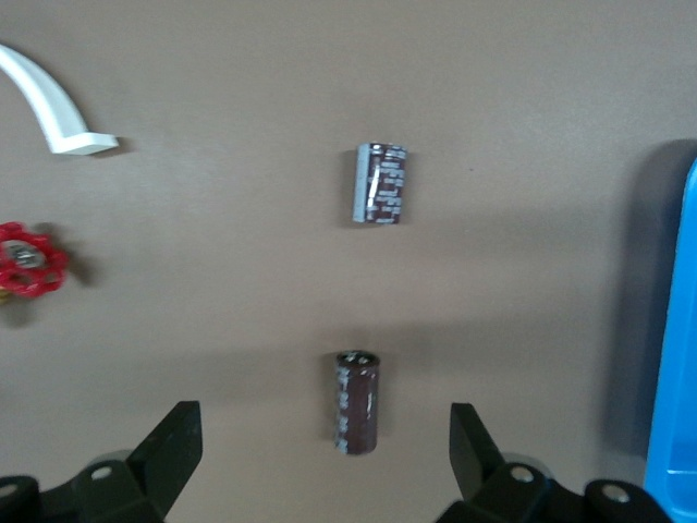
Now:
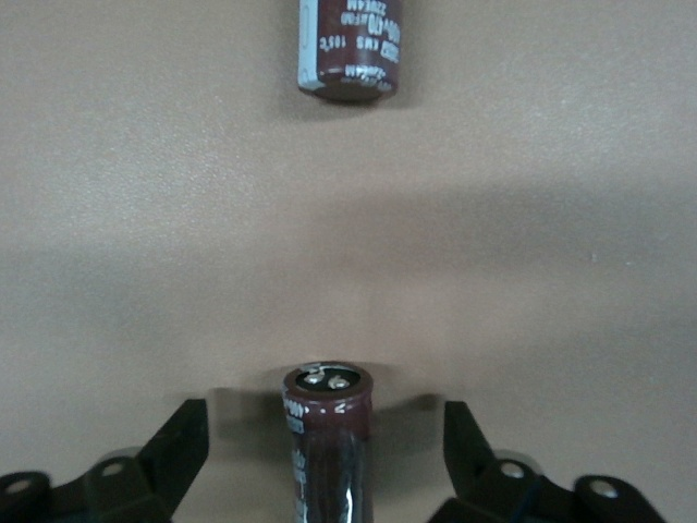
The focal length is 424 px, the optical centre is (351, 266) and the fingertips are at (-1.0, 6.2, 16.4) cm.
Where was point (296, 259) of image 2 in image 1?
[342, 298]
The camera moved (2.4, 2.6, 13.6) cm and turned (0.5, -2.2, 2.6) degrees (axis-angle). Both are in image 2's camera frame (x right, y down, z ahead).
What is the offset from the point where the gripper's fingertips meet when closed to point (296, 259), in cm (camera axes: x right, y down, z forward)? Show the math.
Match in image 1: (342, 298)
Lens distortion: small
Corrected for the turn = (342, 298) rotated by (-0.5, 2.2, -2.6) degrees = (360, 302)
Shift in x = 360 − 296 = 64 px
Pixels from centre = 360 − 351 = 9 px
Depth = (focal length × move right − pixels from centre × move ahead) / shift = (424 × 2.4 − 9 × 13.6) / 64 = (1017.6 − 122.4) / 64 = 895.2 / 64 = 14.0 cm
Right of the camera = (x − centre x) × depth / focal length = (296 − 351) × 14.0 / 424 = -1.8 cm
Down from the camera = (y − centre y) × depth / focal length = (259 − 266) × 14.0 / 424 = -0.2 cm
Offset = (right, down, depth) − fingertips = (-1.8, -0.2, 14.0) − (-1.0, 6.2, 16.4) = (-0.8, -6.4, -2.4) cm
Between the fingers? no
